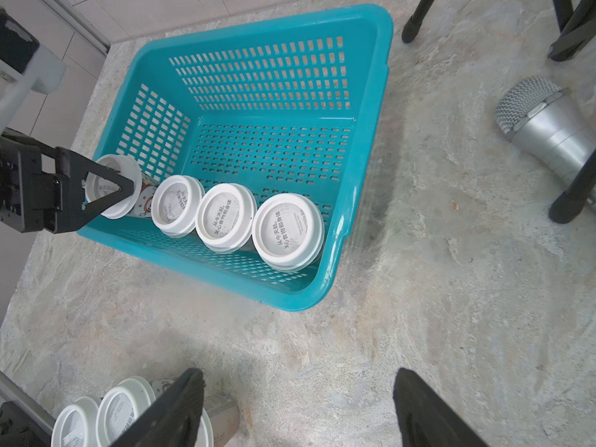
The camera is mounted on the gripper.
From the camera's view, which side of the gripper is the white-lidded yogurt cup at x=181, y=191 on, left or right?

left

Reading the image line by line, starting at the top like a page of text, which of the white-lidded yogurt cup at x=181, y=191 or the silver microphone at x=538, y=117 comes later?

the white-lidded yogurt cup

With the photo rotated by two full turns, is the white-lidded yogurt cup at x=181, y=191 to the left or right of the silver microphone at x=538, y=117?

left

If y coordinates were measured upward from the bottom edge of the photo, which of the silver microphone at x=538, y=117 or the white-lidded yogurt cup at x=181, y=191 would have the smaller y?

the white-lidded yogurt cup

